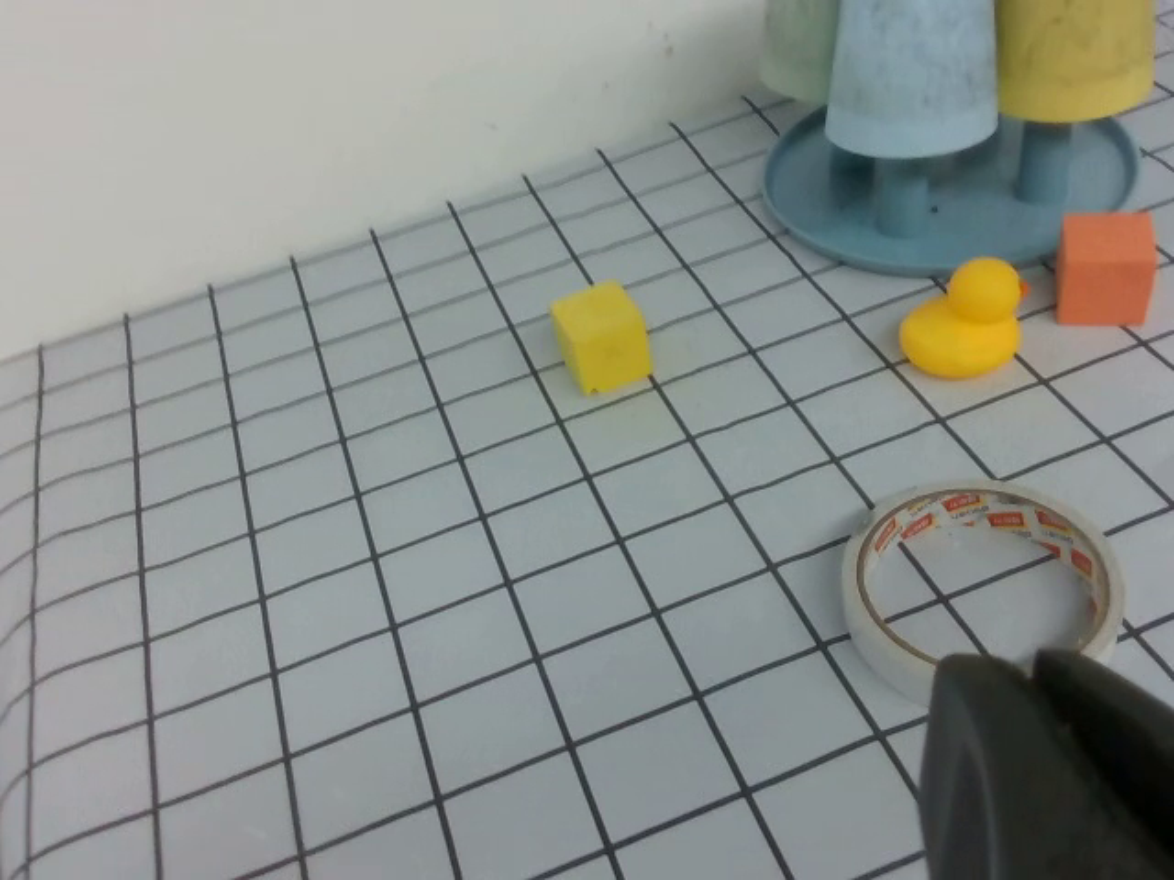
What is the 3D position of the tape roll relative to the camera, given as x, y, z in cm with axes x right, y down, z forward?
(15.3, 2.1, 41.1)
